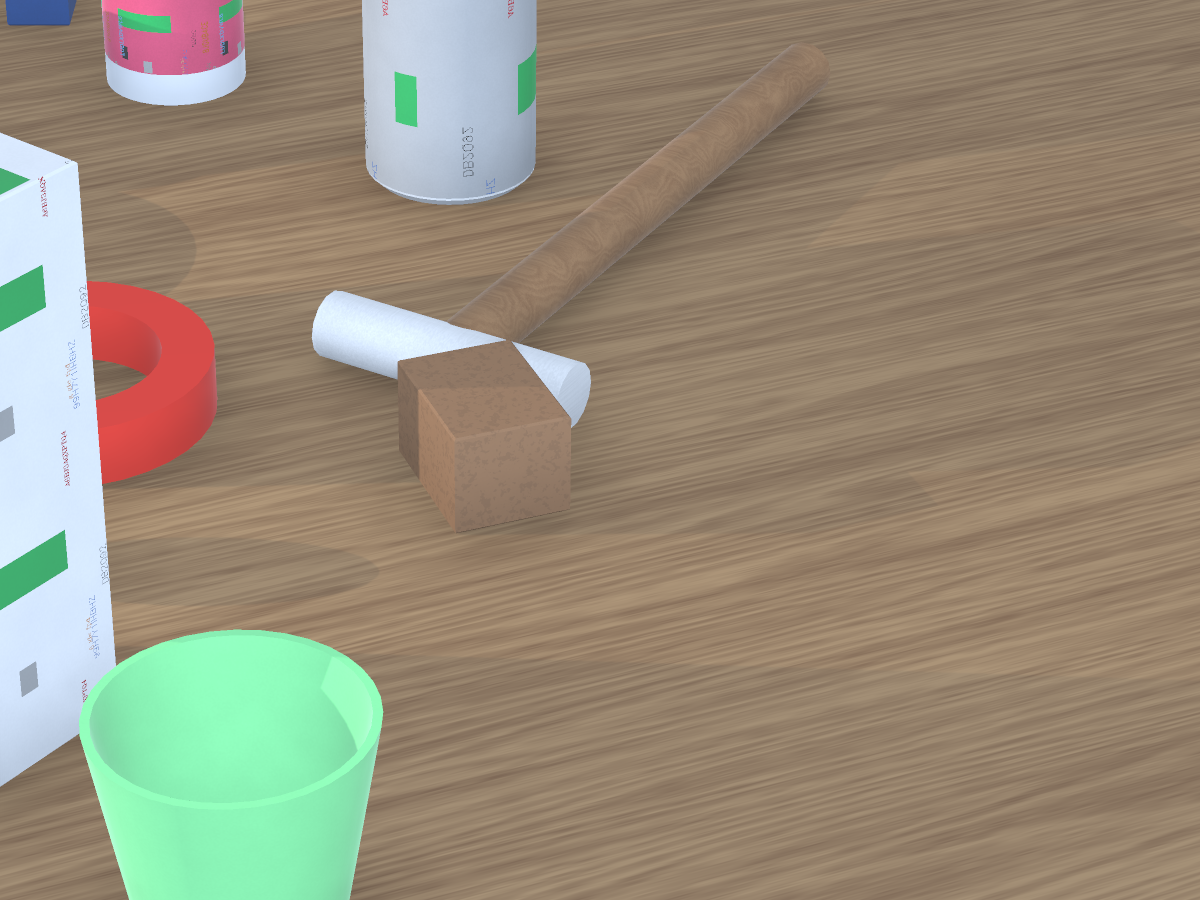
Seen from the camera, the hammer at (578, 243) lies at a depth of 132 cm.
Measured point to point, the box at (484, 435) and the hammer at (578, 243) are 18 cm apart.
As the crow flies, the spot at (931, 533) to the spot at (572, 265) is 21 cm.
